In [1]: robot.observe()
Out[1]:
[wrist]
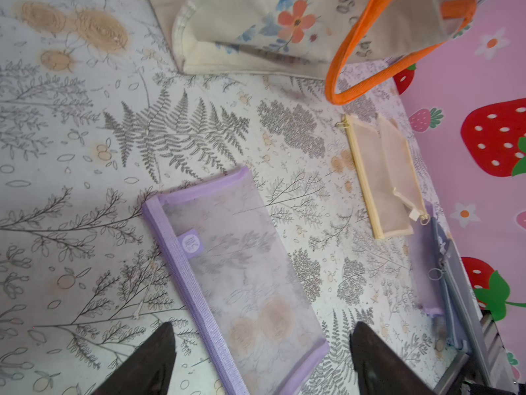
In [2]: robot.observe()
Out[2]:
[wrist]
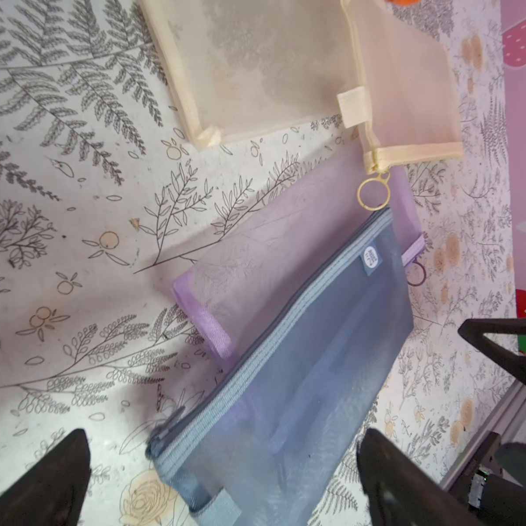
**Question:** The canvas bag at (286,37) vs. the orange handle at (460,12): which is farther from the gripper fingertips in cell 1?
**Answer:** orange handle

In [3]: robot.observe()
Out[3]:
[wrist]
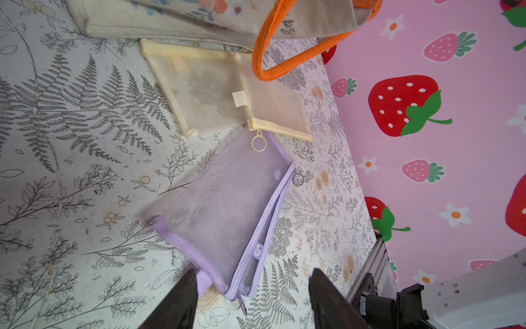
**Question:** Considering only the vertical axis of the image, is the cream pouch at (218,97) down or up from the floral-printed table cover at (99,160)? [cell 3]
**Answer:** up

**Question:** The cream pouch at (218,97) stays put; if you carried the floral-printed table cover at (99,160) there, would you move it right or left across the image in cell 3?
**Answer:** right

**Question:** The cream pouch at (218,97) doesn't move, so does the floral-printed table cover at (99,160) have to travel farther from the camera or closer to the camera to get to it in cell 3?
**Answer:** farther

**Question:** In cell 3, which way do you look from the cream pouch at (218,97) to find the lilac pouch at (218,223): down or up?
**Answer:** down

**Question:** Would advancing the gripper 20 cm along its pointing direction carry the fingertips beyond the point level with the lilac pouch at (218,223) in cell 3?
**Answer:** Yes

